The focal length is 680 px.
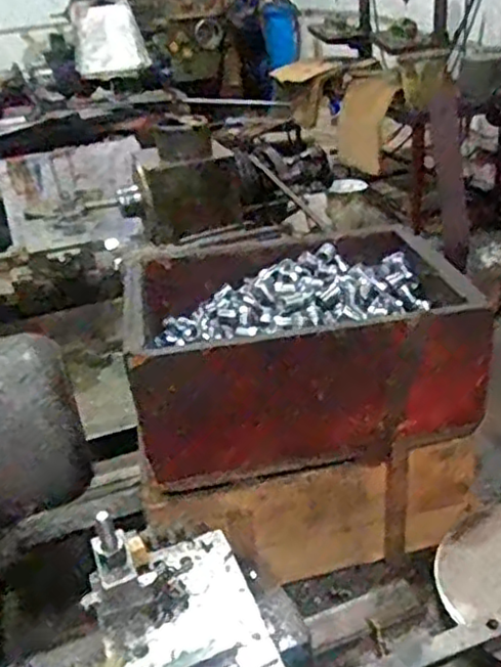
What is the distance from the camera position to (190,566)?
0.554 meters

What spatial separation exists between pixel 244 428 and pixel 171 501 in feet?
0.364

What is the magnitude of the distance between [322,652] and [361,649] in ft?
0.112

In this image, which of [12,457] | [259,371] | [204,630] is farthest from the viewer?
[12,457]

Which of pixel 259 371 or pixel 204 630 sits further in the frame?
pixel 259 371

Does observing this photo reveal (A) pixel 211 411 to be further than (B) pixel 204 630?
Yes

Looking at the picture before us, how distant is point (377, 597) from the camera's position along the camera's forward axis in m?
0.587

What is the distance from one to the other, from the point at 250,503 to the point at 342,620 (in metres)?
0.170

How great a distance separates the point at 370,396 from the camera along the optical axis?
0.678m

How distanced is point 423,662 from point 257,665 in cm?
12.8

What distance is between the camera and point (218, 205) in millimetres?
1335

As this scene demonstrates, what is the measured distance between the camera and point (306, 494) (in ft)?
2.366

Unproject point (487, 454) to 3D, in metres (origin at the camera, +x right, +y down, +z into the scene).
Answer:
(0.328, 0.168, 0.923)

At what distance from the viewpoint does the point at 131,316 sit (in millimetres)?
685

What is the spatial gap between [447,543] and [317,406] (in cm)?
17.7

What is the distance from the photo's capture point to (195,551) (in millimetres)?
567

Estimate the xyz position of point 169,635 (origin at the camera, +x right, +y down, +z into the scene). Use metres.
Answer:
(-0.059, 0.221, 0.498)

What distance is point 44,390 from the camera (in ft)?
2.302

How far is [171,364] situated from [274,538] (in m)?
0.245

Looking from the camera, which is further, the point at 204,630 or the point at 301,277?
the point at 301,277

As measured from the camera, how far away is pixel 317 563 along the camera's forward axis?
76.5 centimetres

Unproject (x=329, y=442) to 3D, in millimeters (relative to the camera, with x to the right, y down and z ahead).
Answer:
(81, 111, 690)

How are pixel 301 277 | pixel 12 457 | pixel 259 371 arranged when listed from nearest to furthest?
pixel 259 371, pixel 12 457, pixel 301 277
